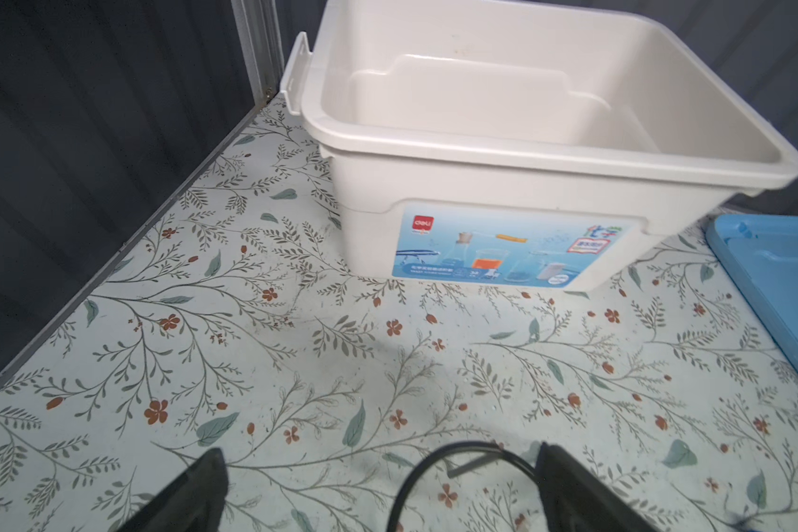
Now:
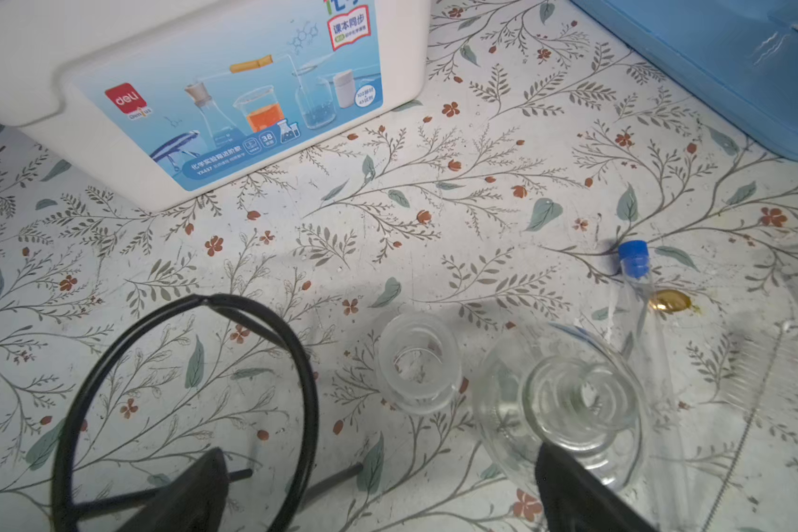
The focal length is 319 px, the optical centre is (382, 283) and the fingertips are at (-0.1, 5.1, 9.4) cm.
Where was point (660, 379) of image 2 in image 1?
out of view
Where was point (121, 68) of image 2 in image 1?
[438, 210]
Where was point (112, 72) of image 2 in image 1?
[431, 210]
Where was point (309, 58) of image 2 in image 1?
[547, 249]
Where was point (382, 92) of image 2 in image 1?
[570, 281]
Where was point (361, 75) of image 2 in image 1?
[568, 269]
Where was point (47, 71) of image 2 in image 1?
[400, 197]
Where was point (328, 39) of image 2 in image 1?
[569, 245]
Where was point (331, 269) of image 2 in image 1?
[486, 403]
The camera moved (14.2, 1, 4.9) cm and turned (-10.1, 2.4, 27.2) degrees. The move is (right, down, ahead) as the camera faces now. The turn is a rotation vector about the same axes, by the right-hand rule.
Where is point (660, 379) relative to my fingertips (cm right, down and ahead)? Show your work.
Match in image 1: out of view, so can't triangulate
Estimated depth ≈ 19.1 cm
Right of the camera ≈ 16.7 cm
Down from the camera ≈ 5.4 cm
Offset = (right, down, depth) − fingertips = (16.7, 5.4, 19.1) − (-0.1, 5.1, 9.4) = (16.8, 0.3, 9.7) cm
Between the fingers? no
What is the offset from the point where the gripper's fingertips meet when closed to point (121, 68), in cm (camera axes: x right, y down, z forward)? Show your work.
Match in image 1: (438, 210)
Lens distortion: small
Corrected for the turn = (438, 210) rotated by (10.1, -2.4, -27.2) degrees = (372, 134)
Shift in x = 372 − 121 = 251 px
Pixels from centre = 372 − 382 = -10 px
Depth = (focal length × move right − pixels from centre × move ahead) ÷ shift = (319 × 14.2 − (-10) × 4.9) ÷ 251 = (4529.8 − (-49)) ÷ 251 = 4578.8 ÷ 251 = 18.2 cm
Right of the camera ≈ -15.0 cm
Down from the camera ≈ -11.5 cm
Offset = (right, down, depth) − fingertips = (-15.0, -11.5, 18.2) − (-0.1, 5.1, 9.4) = (-14.9, -16.6, 8.8) cm
Between the fingers? no
